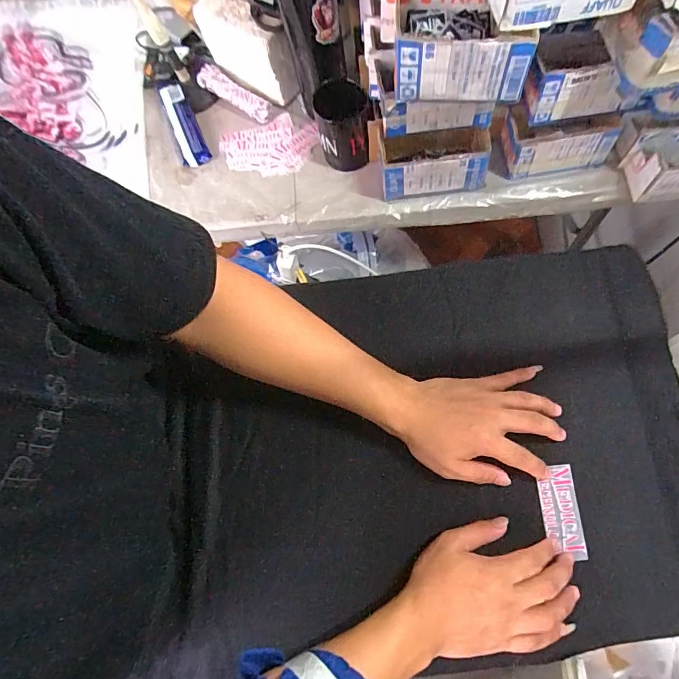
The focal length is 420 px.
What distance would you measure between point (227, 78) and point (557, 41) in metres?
0.520

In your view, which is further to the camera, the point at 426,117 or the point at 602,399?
the point at 426,117

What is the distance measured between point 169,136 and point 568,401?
2.526ft

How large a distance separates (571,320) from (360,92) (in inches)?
17.65

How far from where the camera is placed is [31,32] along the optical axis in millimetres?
922

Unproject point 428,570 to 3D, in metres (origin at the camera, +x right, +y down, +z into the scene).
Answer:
(0.079, 0.202, 0.345)

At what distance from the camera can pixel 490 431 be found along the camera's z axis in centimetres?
37.1

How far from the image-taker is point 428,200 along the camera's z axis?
2.207 ft

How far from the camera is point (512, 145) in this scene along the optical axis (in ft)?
1.956

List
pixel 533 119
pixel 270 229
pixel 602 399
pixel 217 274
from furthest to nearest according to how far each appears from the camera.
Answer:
pixel 270 229
pixel 533 119
pixel 602 399
pixel 217 274

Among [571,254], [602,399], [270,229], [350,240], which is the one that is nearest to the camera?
[602,399]

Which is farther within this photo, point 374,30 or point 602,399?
point 374,30

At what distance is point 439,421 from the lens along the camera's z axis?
38.0 cm

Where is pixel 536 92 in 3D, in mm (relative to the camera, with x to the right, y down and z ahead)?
(263, -323, 551)

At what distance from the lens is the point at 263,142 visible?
76.2 centimetres

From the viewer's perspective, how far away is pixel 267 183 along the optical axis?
0.736 meters

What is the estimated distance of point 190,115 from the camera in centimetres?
79.5

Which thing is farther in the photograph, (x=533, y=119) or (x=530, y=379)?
(x=533, y=119)

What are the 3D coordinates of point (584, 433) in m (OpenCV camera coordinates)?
(0.258, 0.099, 0.403)

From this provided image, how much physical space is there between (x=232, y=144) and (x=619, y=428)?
2.380ft

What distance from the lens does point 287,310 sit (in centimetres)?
38.4

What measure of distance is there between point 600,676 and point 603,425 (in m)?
0.791

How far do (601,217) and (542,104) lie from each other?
370 millimetres
